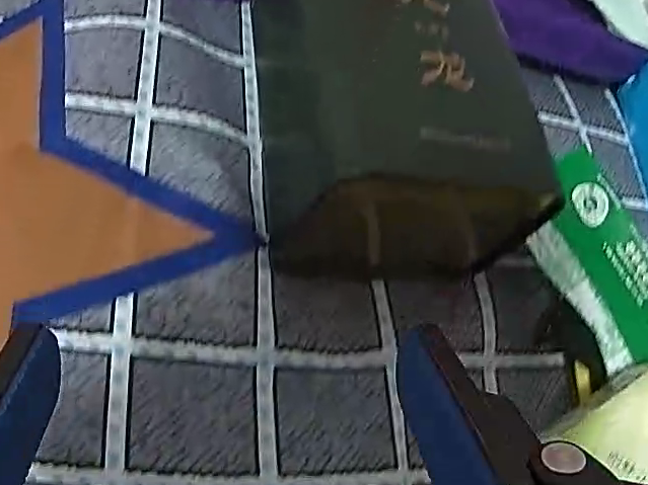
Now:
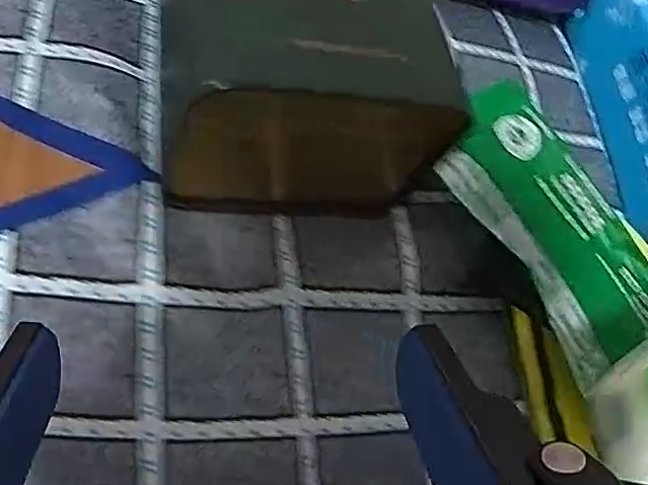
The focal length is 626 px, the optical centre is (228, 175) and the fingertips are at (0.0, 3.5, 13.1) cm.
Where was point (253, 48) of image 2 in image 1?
[381, 134]
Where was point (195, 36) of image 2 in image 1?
[321, 116]
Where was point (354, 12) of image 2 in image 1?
[465, 100]
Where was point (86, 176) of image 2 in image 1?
[201, 242]
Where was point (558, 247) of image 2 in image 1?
[619, 311]
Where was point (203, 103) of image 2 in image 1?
[338, 188]
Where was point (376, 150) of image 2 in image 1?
[462, 219]
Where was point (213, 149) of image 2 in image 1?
[328, 221]
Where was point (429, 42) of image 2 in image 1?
[526, 127]
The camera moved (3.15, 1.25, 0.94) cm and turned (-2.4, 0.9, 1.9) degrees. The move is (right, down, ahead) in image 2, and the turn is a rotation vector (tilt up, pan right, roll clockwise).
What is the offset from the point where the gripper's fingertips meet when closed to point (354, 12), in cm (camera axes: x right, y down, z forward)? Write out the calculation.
In image 1: (465, 100)
Lens distortion: too large to triangulate
Estimated depth ≈ 16.0 cm
Right of the camera ≈ 3.4 cm
Down from the camera ≈ -4.3 cm
Offset = (right, down, depth) - fingertips = (3.4, -4.3, 16.0) - (0.0, 3.5, 13.1) = (3.4, -7.8, 2.9) cm
Between the fingers? no
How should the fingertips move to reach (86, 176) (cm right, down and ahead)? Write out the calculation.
In image 1: (201, 242)
Lens distortion: small
With the camera's turn undone = (201, 242) rotated by (2.4, -0.9, -1.9) degrees = (193, 217)
Shift in x = 193 - 86 = 107 px
Pixels from centre = 193 - 228 = -35 px
Depth = (focal length × move right - pixels from centre × move ahead) / shift = (626 × 3.15 - (-35) × 0.94) / 107 = (1971.9 - (-32.9)) / 107 = 2004.8 / 107 = 18.7 cm
Right of the camera = (x - centre x) × depth / focal length = (86 - 228) × 18.7 / 626 = -4.2 cm
Down from the camera = (y - centre y) × depth / focal length = (176 - 175) × 18.7 / 626 = 0.0 cm
Offset = (right, down, depth) - fingertips = (-4.2, 0.0, 18.7) - (0.0, 3.5, 13.1) = (-4.2, -3.5, 5.6) cm
Between the fingers? no
